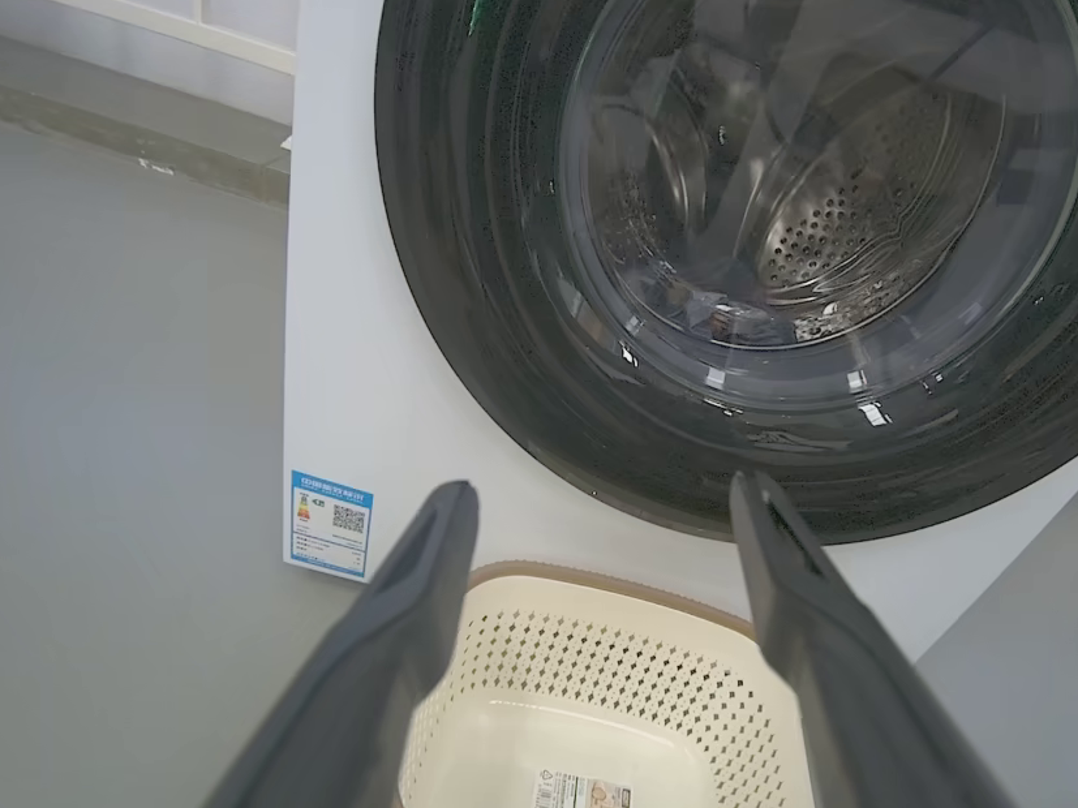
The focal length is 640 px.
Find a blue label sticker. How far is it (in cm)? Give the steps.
Pixel: (326, 503)
Endpoints: (291, 521), (368, 529)
Span in pixels = √((368 − 291)² + (529 − 521)²) = 77 px
Real span ≈ 6.6 cm
Distance = focal length × real span ÷ span in pixels = 640 × 6.6 ÷ 77 = 54.9 cm
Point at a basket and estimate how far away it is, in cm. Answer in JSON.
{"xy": [604, 748], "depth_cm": 52.3}
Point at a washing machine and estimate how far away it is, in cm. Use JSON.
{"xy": [801, 203], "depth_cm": 39.3}
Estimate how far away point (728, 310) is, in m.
0.432
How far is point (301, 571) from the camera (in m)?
0.568
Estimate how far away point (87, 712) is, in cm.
43.2
